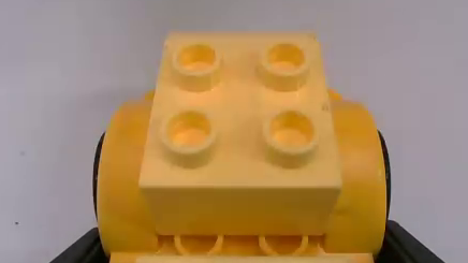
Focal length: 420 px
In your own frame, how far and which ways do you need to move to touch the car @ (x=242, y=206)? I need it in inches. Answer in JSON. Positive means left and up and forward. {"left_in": 0.0, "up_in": 1.1, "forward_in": -0.7}
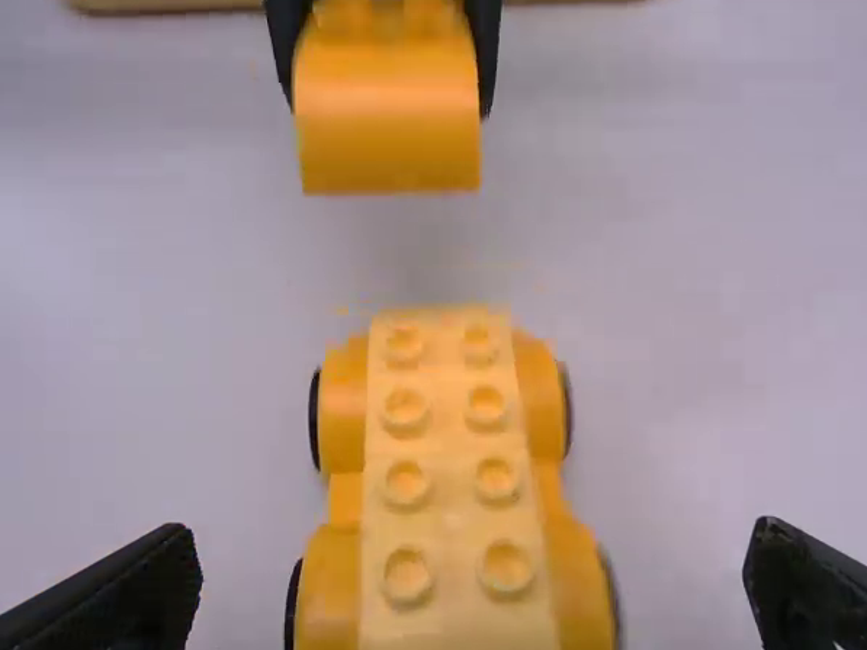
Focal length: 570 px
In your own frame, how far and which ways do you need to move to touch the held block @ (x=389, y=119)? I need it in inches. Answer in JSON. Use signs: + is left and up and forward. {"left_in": 0.6, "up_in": 2.6, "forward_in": 1.4}
